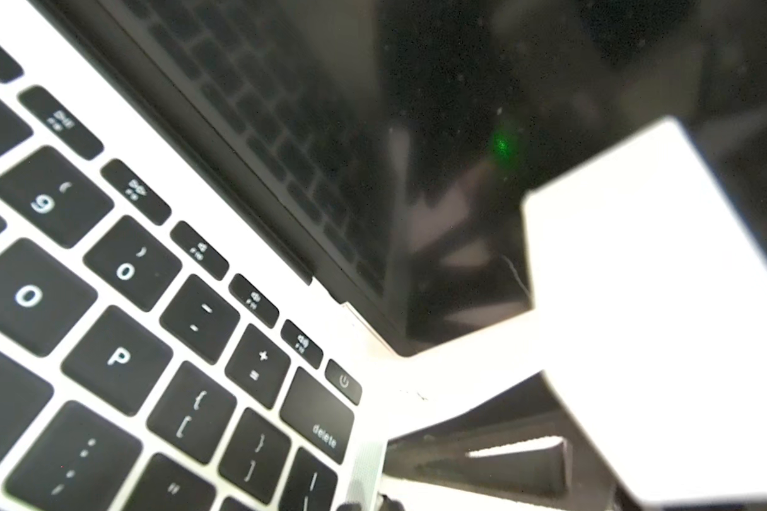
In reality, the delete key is 15 millimetres wide.
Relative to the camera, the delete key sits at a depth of 121 millimetres.
